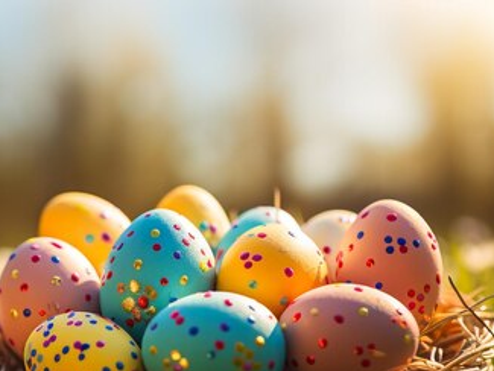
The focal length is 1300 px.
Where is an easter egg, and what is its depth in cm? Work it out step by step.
Position in the image: (215, 348)
Edges: (143, 345), (285, 353)
Size in the image = sqrt((285 - 143)**2 + (353 - 345)**2) = 142 px
Actual size ~ 5.5 cm
Distance = focal length * actual size / size in the image = 1300 * 5.5 / 142 = 50.4 cm
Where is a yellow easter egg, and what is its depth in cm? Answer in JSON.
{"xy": [82, 359], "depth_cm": 52.3}
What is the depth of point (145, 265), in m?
0.56
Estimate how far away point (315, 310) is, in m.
0.52
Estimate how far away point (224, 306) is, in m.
0.52
